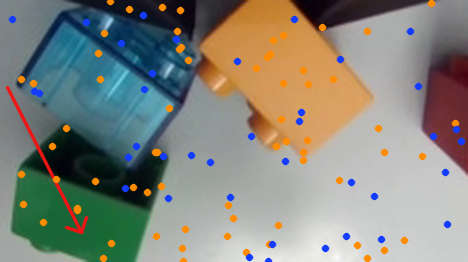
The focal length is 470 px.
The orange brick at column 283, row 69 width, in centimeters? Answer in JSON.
{"result_cm": 2.0}
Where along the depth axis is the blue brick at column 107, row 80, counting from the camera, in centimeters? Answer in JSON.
{"result_cm": 9.1}
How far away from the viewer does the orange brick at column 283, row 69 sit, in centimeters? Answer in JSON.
{"result_cm": 9.2}
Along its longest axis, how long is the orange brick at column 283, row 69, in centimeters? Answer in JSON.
{"result_cm": 3.2}
